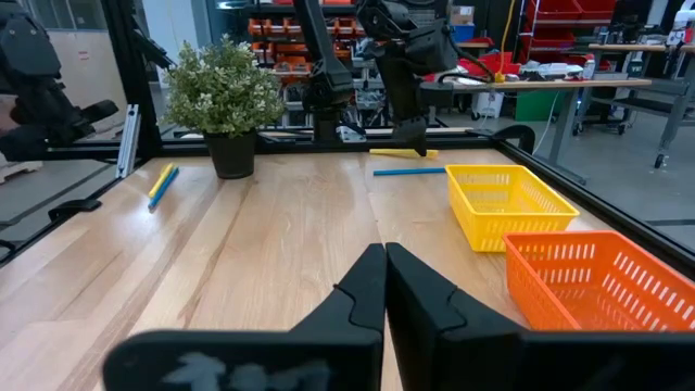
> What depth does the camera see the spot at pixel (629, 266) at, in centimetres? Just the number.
30.8
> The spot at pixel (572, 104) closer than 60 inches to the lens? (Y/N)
N
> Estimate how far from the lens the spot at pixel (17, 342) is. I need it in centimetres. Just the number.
28.6
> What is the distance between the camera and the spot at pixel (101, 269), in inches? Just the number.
14.8
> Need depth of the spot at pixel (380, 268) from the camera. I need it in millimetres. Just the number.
84
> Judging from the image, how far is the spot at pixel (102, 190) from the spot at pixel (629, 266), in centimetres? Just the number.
70.3
